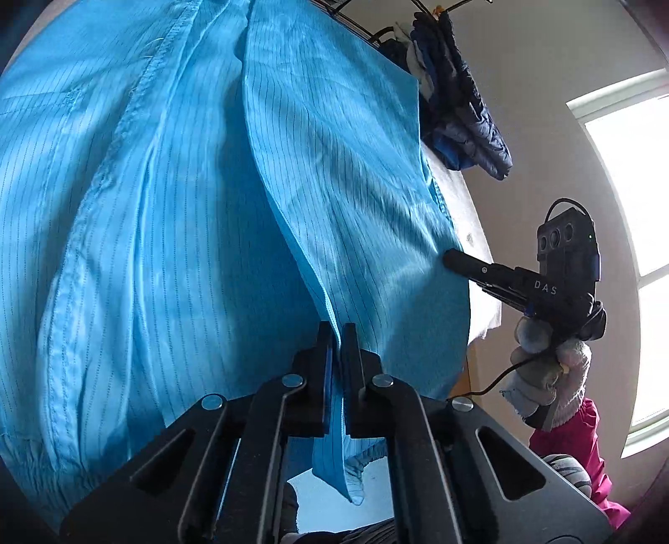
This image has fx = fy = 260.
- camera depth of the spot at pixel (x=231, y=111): 0.139 metres
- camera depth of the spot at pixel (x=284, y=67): 0.189 metres
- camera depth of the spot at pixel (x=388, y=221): 0.183 metres
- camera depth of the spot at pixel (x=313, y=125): 0.179 metres
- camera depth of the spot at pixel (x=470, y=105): 0.289 metres
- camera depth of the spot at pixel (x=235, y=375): 0.107 metres
